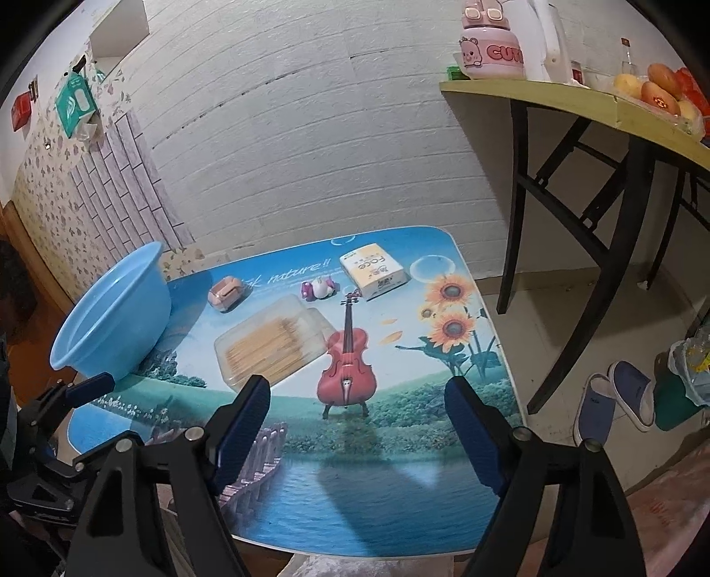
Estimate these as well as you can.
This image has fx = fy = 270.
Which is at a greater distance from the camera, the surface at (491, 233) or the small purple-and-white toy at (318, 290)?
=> the surface at (491, 233)
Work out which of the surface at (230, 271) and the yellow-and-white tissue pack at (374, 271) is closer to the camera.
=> the yellow-and-white tissue pack at (374, 271)
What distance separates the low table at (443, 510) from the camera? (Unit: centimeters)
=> 11.8 centimeters
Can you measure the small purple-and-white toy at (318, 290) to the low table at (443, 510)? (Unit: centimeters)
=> 22.4 centimeters
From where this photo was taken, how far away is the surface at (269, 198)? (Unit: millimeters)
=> 756 millimeters
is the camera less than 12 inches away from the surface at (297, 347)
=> yes
